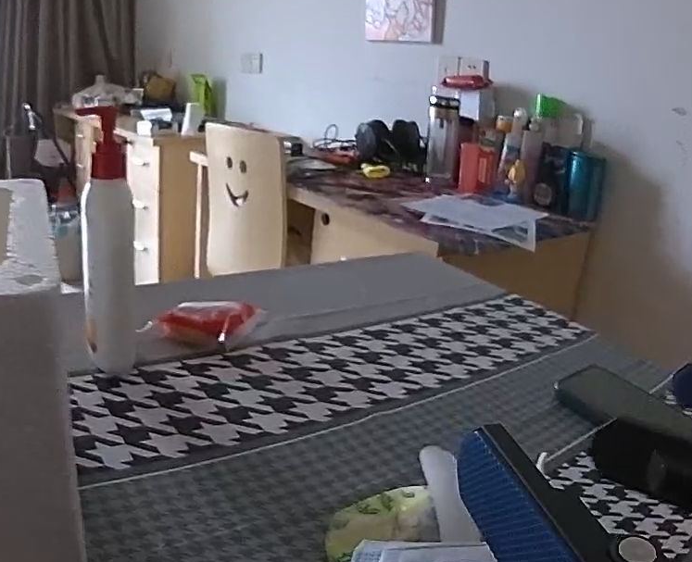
Query: What depth would a depth sensor at the camera report for point [102, 560]?
Result: about 0.240 m
Query: distance camera point [212, 117]
Result: about 2.651 m
Query: How far apart, point to point, are point [214, 17] and point [445, 299]?
Result: about 2.425 m
Query: Does point [627, 212] appear deeper in the image than point [325, 472]? Reply YES or NO.
Result: YES
Query: For this image, is point [214, 17] less than 4 m away from the camera? Reply YES or NO.
Result: YES
Query: am i right that point [186, 448] is further from camera than point [445, 299]
Reply YES or NO.
Result: NO
Query: how far is point [325, 472] from point [212, 117] in real life
Result: about 2.565 m
